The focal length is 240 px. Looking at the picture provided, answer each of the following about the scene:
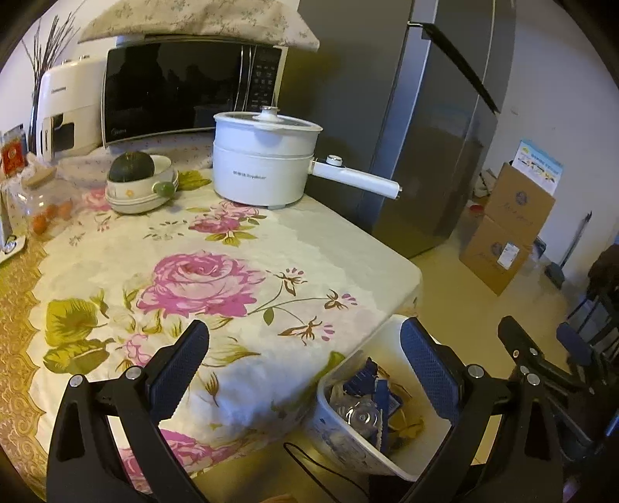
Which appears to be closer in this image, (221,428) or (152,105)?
(221,428)

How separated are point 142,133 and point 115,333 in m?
0.471

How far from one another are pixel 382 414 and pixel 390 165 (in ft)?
1.713

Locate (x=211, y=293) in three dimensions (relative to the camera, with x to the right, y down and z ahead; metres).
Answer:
(-0.121, 0.048, 0.290)

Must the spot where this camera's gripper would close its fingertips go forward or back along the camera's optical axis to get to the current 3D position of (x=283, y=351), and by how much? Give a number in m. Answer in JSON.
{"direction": "forward", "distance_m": 0.115}

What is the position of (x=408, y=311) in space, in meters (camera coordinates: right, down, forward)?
(0.199, 0.106, 0.419)

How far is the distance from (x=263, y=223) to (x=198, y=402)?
0.336 m

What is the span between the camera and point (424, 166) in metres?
0.576

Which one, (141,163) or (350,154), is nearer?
(141,163)

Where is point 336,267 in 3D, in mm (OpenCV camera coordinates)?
(51, 19, 379)

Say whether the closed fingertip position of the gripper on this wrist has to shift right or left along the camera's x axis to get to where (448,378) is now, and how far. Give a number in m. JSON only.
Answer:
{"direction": "right", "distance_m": 0.052}

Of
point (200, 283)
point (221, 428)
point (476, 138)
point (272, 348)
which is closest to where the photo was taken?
point (221, 428)

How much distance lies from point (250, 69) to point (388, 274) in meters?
0.574

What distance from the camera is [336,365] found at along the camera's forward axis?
0.251m

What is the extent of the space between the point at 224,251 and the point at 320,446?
1.338 ft

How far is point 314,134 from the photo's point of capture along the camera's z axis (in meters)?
0.430

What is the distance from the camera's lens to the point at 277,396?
0.204 m

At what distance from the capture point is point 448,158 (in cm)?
64.4

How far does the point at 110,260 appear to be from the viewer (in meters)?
0.285

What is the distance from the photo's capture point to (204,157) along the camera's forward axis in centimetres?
59.2

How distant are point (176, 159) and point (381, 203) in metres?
0.556

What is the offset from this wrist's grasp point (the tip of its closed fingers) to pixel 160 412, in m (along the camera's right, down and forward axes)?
(-0.051, 0.021, -0.071)

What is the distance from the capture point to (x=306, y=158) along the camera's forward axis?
457 millimetres

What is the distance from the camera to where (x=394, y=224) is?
2.197 ft

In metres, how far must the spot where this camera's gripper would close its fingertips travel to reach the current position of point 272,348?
0.137

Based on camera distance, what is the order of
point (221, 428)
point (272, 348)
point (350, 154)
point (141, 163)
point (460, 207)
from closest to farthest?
1. point (221, 428)
2. point (272, 348)
3. point (141, 163)
4. point (350, 154)
5. point (460, 207)

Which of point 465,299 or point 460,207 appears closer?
point 465,299
